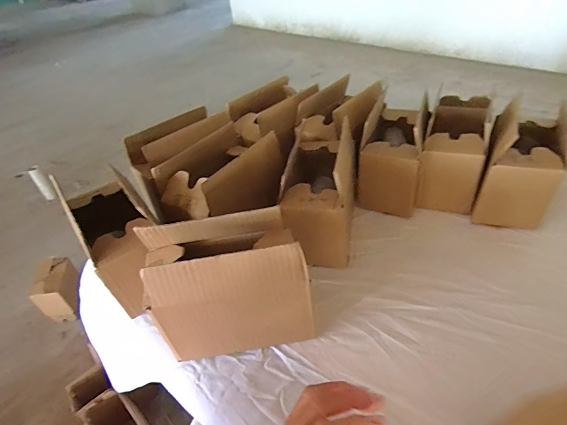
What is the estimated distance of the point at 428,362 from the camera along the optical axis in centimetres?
41.4

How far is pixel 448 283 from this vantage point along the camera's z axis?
49.5 centimetres

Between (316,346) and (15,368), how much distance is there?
1246 mm

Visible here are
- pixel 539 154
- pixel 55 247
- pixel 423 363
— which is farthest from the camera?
pixel 55 247

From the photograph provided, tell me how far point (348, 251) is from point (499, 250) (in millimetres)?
229

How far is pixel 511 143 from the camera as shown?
49.3cm

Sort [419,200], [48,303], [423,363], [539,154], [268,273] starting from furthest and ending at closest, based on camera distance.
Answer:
1. [48,303]
2. [419,200]
3. [539,154]
4. [423,363]
5. [268,273]

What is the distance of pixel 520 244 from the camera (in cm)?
53.8

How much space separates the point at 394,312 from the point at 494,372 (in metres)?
0.13

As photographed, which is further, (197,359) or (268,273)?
(197,359)

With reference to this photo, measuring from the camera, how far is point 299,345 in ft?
1.47

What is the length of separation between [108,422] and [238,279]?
2.797ft

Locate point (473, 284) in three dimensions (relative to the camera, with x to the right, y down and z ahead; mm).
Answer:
(268, 102, 489)

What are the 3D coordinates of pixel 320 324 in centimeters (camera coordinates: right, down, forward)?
(5.0, 14.9, 46.9)

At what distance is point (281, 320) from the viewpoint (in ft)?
1.36

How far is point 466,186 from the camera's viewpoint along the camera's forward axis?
594mm

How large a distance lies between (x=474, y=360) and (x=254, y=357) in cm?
26.5

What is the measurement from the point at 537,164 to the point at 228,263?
0.47 meters

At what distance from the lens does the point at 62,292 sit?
4.155 feet

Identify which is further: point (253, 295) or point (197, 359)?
point (197, 359)

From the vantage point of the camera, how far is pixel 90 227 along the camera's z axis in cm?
54.4

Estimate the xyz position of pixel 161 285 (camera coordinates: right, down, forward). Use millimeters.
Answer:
(-124, 75, 371)

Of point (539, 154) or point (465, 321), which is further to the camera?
point (539, 154)
